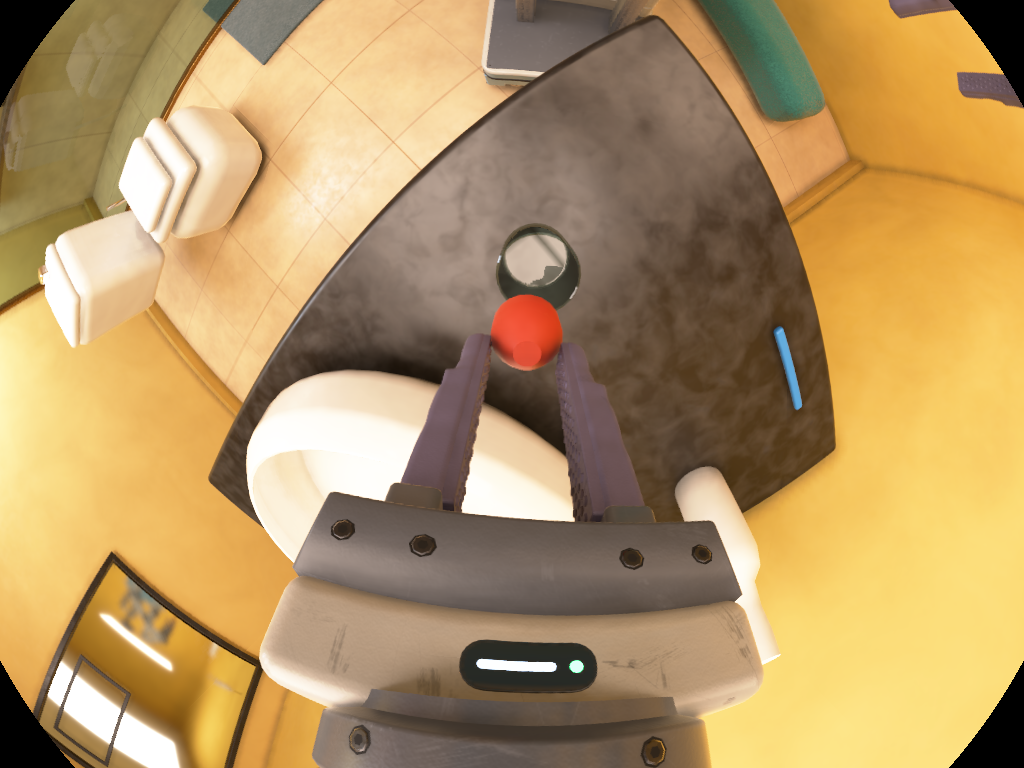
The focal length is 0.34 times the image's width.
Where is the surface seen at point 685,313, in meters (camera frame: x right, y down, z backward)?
(0.213, -0.086, -0.388)

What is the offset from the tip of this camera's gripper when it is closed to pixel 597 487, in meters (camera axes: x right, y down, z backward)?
(0.016, 0.041, 0.083)

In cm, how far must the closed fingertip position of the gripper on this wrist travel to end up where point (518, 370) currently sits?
27.1

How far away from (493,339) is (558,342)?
3.0cm

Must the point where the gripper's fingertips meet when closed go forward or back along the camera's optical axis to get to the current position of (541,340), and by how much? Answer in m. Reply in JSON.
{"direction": "back", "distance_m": 0.021}

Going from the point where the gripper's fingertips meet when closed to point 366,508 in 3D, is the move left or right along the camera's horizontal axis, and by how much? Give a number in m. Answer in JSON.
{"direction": "left", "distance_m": 0.033}

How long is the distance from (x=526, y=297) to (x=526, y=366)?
3.5 cm

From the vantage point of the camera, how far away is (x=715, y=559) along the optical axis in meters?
0.054

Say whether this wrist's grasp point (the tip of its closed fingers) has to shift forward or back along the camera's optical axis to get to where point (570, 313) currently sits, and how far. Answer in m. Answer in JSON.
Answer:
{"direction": "forward", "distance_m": 0.230}

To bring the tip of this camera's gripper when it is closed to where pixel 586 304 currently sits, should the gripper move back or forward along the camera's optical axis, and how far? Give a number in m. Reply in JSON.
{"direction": "forward", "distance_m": 0.223}

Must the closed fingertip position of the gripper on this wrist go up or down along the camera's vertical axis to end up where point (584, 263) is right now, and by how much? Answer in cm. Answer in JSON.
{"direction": "up", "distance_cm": 11.9}

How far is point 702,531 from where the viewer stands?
6.0 centimetres

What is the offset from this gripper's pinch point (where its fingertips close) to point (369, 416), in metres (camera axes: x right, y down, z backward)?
(-0.146, 0.046, -0.157)

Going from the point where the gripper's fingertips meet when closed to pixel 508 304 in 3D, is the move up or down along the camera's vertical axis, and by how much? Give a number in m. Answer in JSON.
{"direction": "up", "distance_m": 0.023}

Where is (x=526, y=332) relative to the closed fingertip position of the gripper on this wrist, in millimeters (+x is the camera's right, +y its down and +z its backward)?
(0, -7, 22)

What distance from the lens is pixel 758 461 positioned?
511 mm

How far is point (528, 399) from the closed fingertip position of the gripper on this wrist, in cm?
29.5

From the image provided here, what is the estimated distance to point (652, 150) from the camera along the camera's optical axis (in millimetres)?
296

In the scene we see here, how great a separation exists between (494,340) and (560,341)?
0.100 feet

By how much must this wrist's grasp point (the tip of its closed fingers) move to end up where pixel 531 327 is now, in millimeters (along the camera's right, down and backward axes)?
(2, -10, 21)
